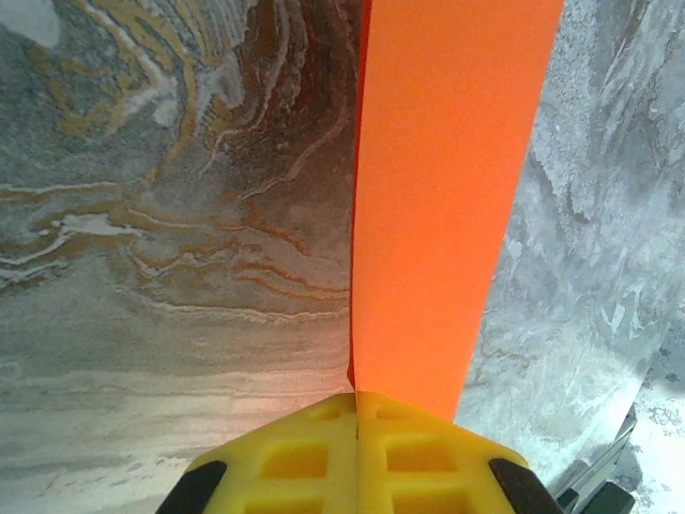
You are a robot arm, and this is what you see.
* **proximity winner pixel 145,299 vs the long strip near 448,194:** Pixel 145,299
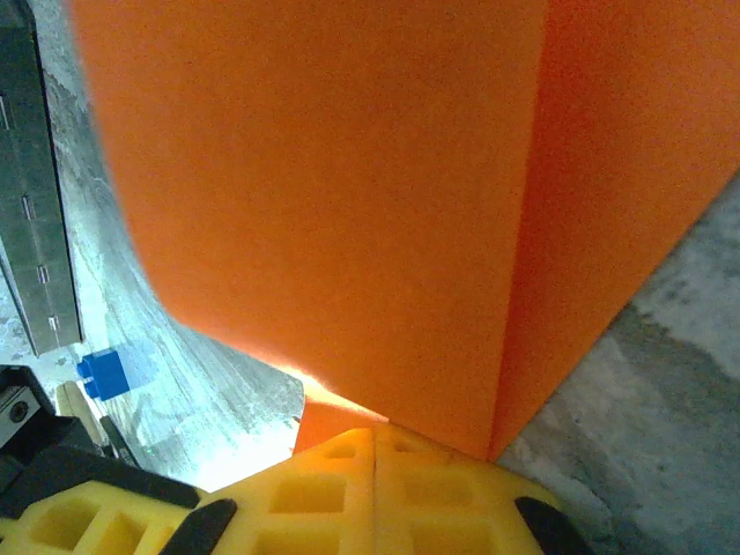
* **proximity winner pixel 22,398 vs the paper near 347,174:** The paper near 347,174
